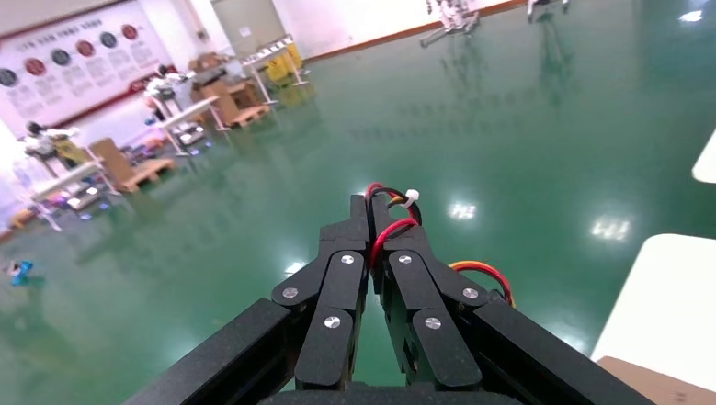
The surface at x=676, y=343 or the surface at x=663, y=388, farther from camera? I think the surface at x=676, y=343.
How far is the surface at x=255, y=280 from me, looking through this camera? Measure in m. Looks like 2.70 m.
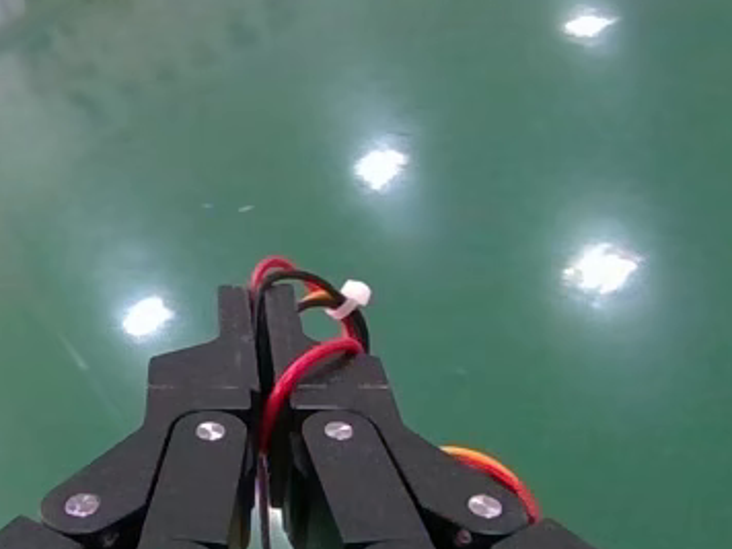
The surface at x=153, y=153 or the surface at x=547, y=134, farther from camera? I think the surface at x=153, y=153.
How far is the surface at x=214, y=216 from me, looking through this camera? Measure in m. Looks like 2.63 m.
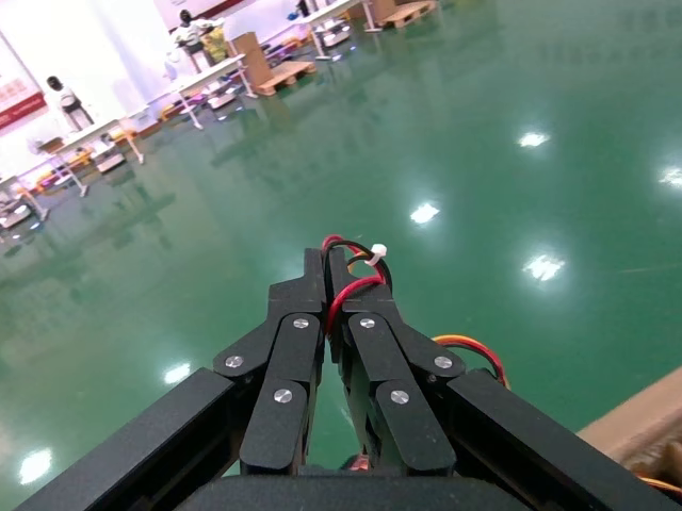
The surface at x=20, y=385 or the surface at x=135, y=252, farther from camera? I think the surface at x=135, y=252.
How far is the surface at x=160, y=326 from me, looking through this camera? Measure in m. Looks like 2.83 m.
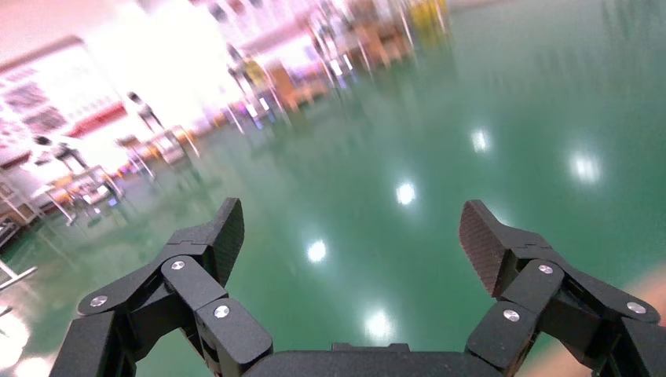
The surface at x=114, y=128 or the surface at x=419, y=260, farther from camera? I think the surface at x=114, y=128.
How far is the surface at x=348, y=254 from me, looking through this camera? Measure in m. Looks like 2.35 m.
